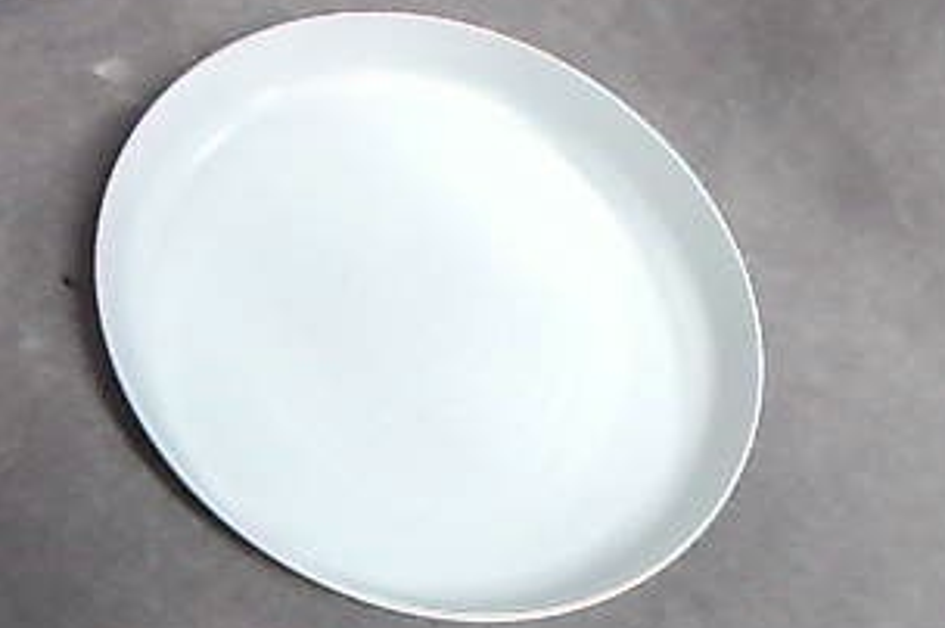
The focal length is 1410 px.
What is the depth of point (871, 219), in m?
0.48
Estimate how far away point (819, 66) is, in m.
0.50
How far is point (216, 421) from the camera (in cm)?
36.0
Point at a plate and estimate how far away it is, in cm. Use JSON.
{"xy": [427, 303], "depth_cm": 39.7}
